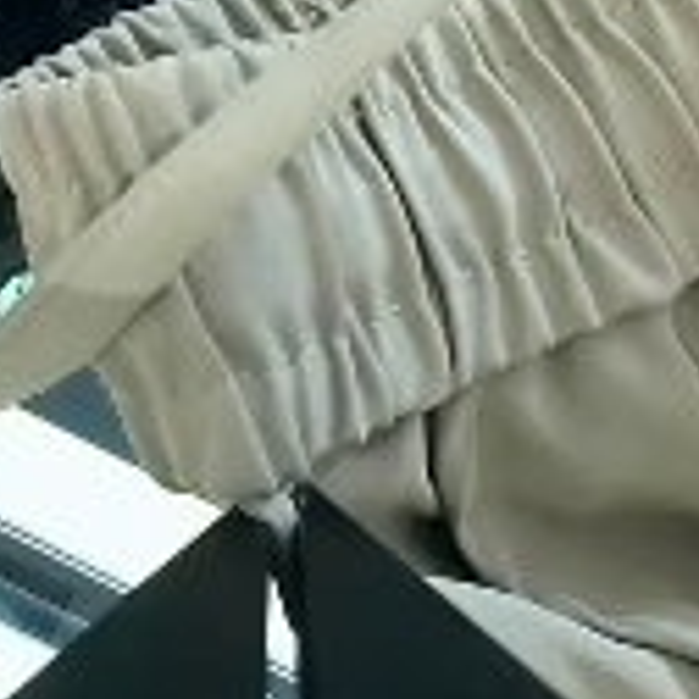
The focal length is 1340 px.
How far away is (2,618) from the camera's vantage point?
12.68 inches

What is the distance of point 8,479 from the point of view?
316mm

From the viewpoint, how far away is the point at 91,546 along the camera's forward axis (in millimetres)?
318

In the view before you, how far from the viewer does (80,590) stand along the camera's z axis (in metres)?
0.320
